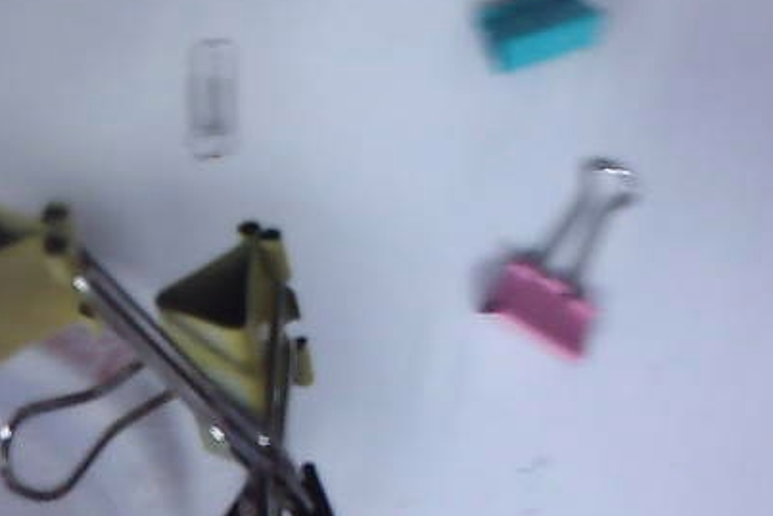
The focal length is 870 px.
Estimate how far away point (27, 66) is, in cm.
20.3
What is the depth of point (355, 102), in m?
0.214
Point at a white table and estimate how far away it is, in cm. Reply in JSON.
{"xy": [384, 142], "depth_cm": 21.5}
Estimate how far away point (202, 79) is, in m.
0.208
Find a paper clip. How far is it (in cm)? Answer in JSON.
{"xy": [210, 91], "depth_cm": 20.9}
